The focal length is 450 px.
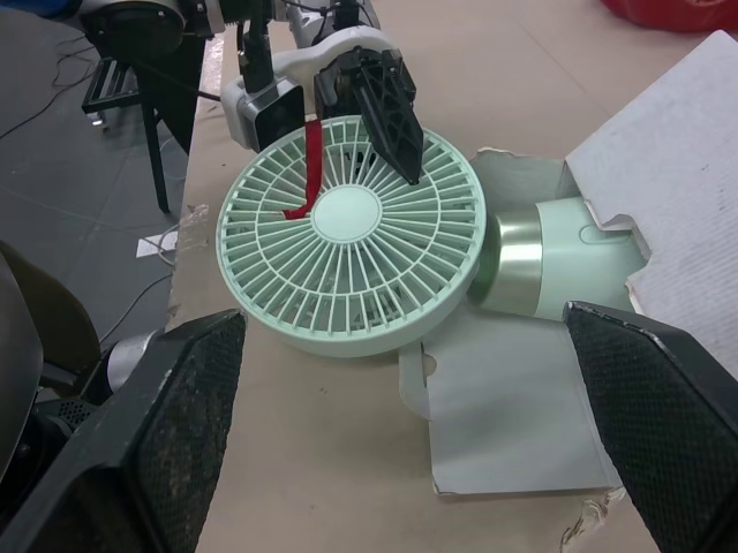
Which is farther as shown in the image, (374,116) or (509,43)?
(509,43)

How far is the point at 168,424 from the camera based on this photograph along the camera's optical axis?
0.205 ft

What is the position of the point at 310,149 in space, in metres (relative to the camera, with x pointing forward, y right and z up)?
(0.254, -0.035, 0.073)

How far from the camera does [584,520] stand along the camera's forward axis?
0.199m

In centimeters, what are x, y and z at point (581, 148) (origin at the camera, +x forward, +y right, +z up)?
(23.2, 10.8, 6.7)

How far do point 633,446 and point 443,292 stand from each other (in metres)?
0.136

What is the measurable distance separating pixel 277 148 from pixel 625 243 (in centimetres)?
19.0

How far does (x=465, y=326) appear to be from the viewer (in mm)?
269

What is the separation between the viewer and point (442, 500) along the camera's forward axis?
0.212 meters

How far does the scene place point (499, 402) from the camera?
0.780ft

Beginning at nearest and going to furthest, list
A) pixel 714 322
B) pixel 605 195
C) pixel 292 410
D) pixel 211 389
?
1. pixel 211 389
2. pixel 714 322
3. pixel 605 195
4. pixel 292 410

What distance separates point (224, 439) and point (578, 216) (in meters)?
0.198

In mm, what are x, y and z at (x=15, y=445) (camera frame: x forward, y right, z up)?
(263, -211, -99)

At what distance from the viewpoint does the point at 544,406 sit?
23.3cm

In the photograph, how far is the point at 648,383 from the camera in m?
0.071

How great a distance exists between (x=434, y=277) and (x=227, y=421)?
0.143 meters

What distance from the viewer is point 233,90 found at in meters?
0.278

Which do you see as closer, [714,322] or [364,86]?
[714,322]

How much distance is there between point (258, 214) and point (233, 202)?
0.75 inches

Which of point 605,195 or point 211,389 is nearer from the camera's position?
point 211,389

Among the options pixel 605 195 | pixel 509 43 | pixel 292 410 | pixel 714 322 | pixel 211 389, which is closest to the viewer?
pixel 211 389

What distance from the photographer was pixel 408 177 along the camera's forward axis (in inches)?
9.26

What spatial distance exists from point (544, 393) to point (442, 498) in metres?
0.077
